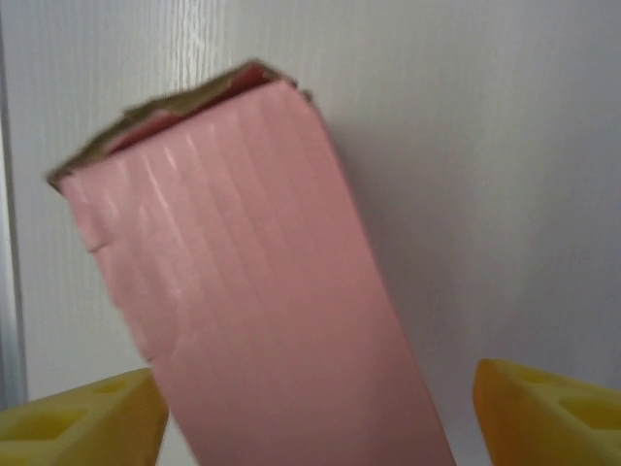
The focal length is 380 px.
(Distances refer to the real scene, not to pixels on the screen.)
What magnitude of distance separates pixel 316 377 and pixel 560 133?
13.5cm

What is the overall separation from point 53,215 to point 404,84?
0.514ft

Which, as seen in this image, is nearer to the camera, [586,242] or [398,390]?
[398,390]

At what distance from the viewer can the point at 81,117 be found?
0.15 metres

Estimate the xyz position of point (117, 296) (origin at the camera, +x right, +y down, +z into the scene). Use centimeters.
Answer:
(-3.2, 1.0, 6.2)

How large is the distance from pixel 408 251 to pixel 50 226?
0.15 m

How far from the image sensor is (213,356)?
0.214 feet

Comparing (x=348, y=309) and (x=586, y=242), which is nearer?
(x=348, y=309)

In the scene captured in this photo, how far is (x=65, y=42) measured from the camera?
14.8cm

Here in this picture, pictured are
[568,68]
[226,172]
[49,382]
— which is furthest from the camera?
[49,382]

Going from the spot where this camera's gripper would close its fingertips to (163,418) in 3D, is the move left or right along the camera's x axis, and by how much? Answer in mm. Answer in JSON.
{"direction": "left", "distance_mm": 38}

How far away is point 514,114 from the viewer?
0.463 ft

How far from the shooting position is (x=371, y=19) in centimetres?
13.8

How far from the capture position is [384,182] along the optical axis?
15.0cm

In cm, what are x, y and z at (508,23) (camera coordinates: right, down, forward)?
(7.1, -7.5, 13.5)

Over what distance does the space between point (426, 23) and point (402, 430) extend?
0.13 metres

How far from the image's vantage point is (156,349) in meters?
0.06

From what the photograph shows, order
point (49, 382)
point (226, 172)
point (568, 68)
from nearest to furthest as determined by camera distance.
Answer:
point (226, 172), point (568, 68), point (49, 382)

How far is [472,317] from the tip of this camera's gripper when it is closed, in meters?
0.09

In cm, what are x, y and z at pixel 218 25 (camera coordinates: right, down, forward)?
(-3.6, -7.8, 14.2)

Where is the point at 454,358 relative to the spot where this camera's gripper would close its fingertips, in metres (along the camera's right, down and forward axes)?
(0.061, 0.019, 0.071)

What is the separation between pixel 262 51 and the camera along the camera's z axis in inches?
5.64

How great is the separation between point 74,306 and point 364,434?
15.9cm

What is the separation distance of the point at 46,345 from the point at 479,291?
0.20 m

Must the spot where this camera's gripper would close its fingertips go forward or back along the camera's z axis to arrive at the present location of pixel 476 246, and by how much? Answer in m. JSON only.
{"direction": "forward", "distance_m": 0.059}

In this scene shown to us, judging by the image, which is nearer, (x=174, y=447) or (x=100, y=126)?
(x=100, y=126)

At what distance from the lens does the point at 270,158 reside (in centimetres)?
6.1
